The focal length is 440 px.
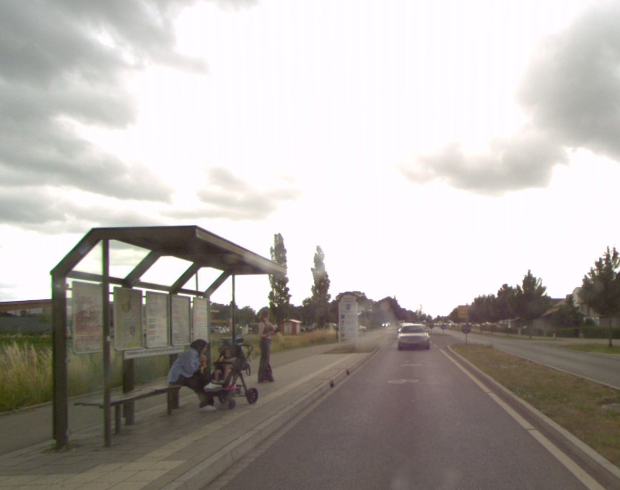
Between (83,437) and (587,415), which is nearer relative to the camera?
(587,415)

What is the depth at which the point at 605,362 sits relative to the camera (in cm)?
1450

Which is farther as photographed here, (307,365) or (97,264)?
(307,365)

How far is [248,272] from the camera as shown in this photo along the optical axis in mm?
7644

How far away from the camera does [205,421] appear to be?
23.8 feet

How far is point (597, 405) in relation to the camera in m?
6.74

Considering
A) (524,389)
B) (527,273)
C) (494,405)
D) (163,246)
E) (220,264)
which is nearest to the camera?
(163,246)

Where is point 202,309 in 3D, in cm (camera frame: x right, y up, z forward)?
(-197, -130, 909)

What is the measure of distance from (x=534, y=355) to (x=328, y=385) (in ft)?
39.9

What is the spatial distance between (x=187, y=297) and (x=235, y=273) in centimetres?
151

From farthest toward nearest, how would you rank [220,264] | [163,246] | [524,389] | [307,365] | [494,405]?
[307,365] > [524,389] > [494,405] > [220,264] > [163,246]

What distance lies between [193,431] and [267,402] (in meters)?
2.26

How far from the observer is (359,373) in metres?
14.0

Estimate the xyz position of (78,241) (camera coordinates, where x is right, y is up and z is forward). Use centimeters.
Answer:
(-247, -4, 570)

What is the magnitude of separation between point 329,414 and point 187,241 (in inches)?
163

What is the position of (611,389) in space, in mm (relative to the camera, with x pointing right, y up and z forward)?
(6827, -3176, 8379)

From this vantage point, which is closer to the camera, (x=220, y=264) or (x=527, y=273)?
(x=220, y=264)

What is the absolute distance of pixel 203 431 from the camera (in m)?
6.58

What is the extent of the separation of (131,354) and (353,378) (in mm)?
7250

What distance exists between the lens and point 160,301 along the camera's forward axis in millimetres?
8075

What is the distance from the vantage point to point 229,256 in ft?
21.6

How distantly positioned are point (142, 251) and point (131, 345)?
2.01m

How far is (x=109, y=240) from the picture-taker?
231 inches
